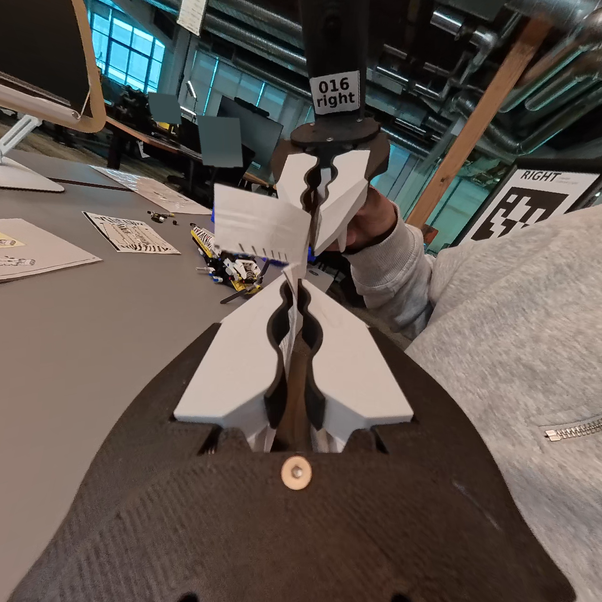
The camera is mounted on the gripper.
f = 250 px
distance from camera to the black-and-white printed sheet at (130,233) (meters): 0.47
closer one (point (469,69), the partly built lego model at (228,264)): partly built lego model at (228,264)
dist the partly built lego model at (228,264) to the open booklet at (35,250) (meters): 0.23
camera-to-open booklet at (35,250) distance (meters): 0.31
